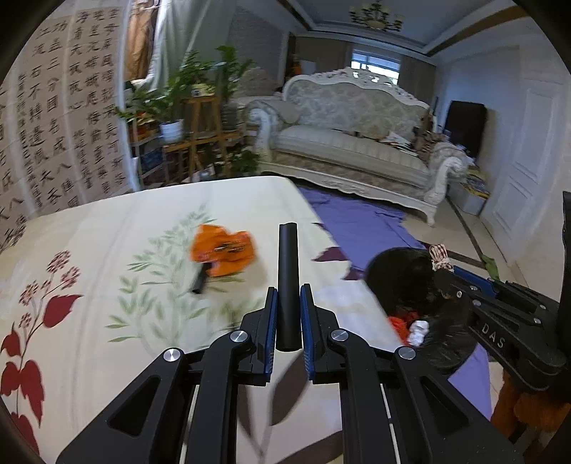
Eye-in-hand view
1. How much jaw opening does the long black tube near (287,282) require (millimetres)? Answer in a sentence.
The estimated width of the long black tube near (287,282) is 12 mm.
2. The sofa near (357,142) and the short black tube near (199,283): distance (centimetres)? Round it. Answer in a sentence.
From the sofa near (357,142) to the short black tube near (199,283) it is 162 cm.
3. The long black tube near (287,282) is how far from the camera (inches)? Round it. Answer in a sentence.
The camera is separated from the long black tube near (287,282) by 5 in.
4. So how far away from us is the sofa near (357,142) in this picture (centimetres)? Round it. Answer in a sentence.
The sofa near (357,142) sits 149 cm from the camera.
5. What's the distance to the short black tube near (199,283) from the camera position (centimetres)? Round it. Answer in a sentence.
In this image, the depth of the short black tube near (199,283) is roughly 22 cm.
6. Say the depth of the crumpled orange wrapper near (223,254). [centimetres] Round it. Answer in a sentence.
The crumpled orange wrapper near (223,254) sits 23 cm from the camera.
